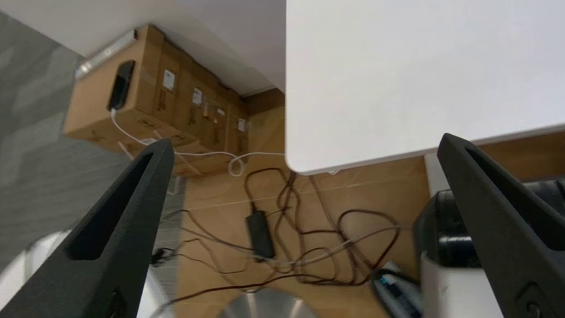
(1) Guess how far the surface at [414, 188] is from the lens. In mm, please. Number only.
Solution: 1167
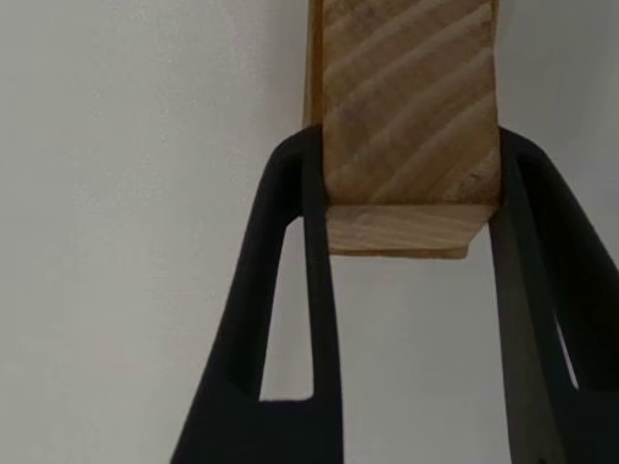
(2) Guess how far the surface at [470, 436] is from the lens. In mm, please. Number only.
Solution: 229
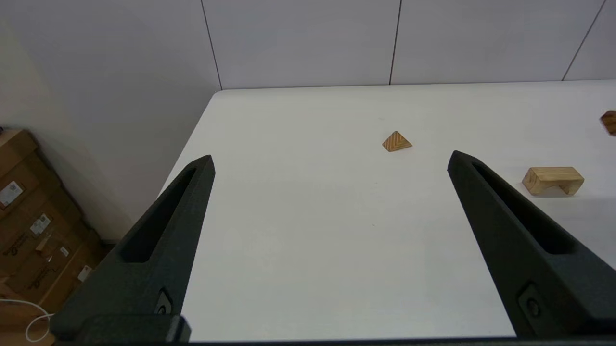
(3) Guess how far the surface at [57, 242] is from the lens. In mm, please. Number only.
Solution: 1010
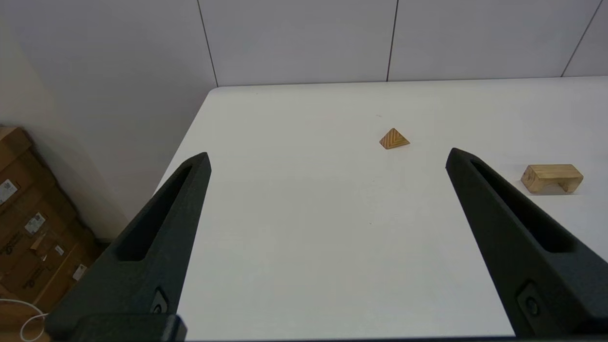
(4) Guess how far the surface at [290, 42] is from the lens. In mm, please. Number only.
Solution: 680
